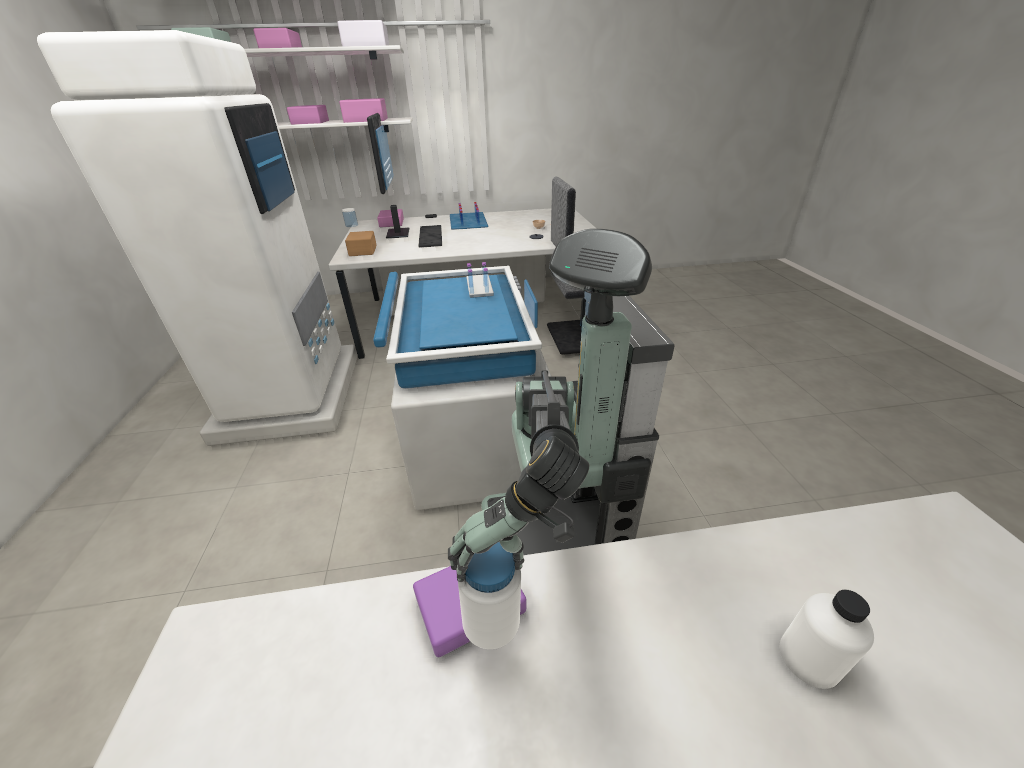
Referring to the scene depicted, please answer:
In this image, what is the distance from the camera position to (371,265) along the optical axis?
120.57 inches

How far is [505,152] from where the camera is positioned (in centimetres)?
406.6

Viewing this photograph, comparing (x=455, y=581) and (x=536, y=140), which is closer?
(x=455, y=581)

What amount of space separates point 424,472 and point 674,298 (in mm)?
3251

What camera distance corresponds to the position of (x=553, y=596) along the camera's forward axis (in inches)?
40.26

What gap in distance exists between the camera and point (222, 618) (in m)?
1.001

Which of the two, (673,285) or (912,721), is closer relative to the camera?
(912,721)

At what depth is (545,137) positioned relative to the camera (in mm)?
4045

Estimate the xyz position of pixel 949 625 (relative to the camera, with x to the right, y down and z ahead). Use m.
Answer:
(0.956, 0.528, 0.945)

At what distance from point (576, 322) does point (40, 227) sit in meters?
3.519

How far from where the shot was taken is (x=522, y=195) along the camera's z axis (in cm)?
430.2

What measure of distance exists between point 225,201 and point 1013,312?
4.994 m

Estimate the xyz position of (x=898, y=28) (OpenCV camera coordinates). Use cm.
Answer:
(323.6, -297.6, 362.3)

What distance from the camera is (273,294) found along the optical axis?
2.245 meters

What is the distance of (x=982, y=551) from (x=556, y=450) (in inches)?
49.66

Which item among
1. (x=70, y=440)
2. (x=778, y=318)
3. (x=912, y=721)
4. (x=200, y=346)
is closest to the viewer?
(x=912, y=721)

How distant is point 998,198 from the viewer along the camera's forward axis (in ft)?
10.123

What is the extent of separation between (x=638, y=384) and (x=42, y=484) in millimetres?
3138

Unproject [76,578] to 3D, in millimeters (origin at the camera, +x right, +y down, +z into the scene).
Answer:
(-1962, 876, 1950)

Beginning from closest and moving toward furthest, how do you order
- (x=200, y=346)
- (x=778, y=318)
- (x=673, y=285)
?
1. (x=200, y=346)
2. (x=778, y=318)
3. (x=673, y=285)

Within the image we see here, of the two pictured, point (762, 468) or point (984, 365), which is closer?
point (762, 468)

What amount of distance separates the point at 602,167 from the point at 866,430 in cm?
318.0

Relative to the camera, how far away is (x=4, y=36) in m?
2.378
